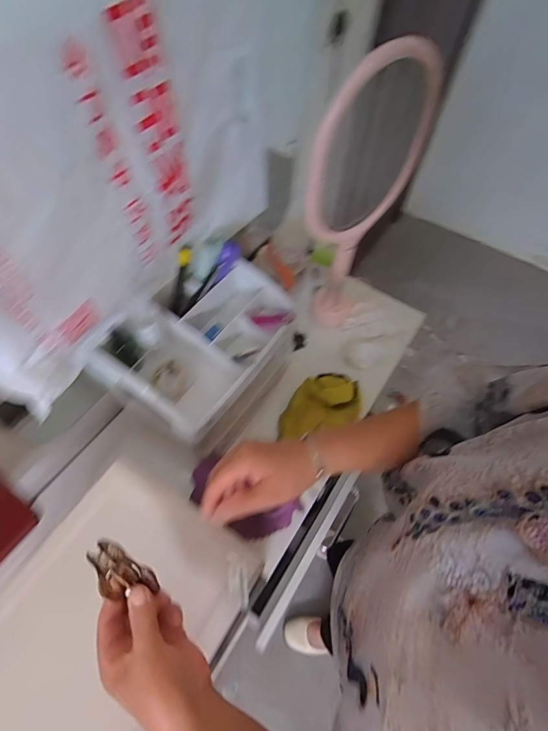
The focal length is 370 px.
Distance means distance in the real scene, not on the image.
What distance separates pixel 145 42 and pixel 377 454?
47.4 centimetres

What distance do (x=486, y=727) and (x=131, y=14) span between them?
0.585 m

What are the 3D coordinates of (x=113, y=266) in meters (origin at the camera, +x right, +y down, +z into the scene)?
(-0.197, -0.121, 0.452)

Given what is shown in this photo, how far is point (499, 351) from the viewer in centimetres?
164.3

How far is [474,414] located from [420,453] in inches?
2.74

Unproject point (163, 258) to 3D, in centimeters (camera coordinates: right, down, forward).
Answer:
(-15.8, -15.3, 52.6)

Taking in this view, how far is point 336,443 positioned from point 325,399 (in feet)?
1.013

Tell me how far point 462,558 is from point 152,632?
0.813 ft

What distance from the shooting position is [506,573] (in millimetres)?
234

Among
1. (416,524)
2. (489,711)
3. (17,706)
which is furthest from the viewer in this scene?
(17,706)

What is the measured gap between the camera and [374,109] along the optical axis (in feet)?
1.912

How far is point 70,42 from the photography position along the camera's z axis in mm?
308

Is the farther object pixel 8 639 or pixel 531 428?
pixel 8 639

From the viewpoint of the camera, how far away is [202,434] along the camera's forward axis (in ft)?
1.768

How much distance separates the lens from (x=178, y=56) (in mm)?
499

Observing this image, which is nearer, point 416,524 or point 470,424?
point 416,524

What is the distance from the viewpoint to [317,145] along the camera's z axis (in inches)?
23.64

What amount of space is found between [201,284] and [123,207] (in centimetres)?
18.5

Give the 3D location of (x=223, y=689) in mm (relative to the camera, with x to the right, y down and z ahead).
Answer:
(-151, 975, 1107)

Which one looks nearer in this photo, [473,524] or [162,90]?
[473,524]

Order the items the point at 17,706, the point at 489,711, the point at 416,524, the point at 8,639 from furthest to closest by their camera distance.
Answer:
1. the point at 8,639
2. the point at 17,706
3. the point at 416,524
4. the point at 489,711

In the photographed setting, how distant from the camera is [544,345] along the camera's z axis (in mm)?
1672

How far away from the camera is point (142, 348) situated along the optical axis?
55.8cm
